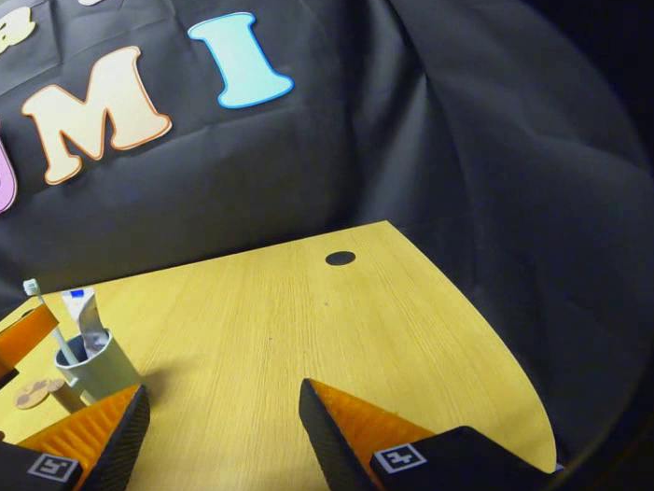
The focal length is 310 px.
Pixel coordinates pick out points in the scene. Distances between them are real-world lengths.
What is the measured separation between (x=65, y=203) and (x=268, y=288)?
580 millimetres

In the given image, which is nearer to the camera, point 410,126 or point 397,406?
point 397,406

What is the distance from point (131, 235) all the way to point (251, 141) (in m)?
0.393

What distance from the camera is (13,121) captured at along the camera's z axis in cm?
38.7

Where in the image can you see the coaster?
[39,392]

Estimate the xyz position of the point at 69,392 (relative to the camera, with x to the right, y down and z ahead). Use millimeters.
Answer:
(-229, 163, 170)

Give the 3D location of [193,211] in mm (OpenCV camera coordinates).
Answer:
(-301, -93, 632)

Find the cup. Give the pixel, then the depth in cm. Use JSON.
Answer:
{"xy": [99, 371], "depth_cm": 21.4}

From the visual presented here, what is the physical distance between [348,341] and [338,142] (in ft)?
1.635

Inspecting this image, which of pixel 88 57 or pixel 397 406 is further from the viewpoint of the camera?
pixel 88 57

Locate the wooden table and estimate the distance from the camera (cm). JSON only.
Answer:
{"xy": [275, 339], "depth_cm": 37.1}

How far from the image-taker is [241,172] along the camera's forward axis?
62.6 cm

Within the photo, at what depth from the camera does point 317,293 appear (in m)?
0.470

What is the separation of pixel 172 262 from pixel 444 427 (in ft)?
2.266

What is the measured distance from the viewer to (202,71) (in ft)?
1.715

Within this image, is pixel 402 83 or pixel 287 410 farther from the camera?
pixel 402 83

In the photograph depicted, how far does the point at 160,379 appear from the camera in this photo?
29.8 cm

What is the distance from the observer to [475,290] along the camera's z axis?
2.875ft

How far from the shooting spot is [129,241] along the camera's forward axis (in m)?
0.615

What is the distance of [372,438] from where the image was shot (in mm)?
93
